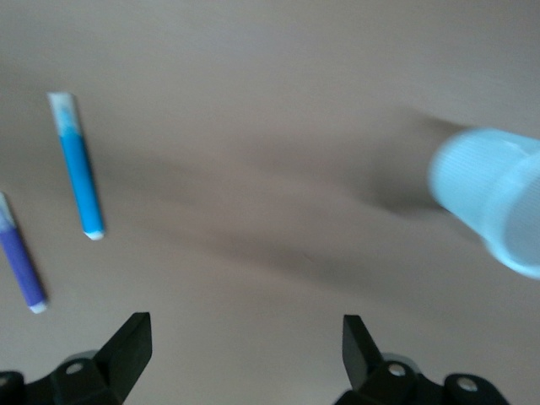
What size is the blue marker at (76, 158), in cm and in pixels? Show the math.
Physical size: about 13.5 cm
Edges: (60, 93), (96, 239)
Size in the image = sqrt((96 - 60)^2 + (239 - 93)^2) = 150 px
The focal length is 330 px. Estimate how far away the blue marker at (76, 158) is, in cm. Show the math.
Depth = focal length * physical size / size in the image = 330 * 13.5 / 150 = 29.7 cm
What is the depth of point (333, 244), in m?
0.323
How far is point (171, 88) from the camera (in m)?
0.272
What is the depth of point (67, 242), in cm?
32.6
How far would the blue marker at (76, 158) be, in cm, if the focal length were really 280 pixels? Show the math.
Depth = focal length * physical size / size in the image = 280 * 13.5 / 150 = 25.2 cm
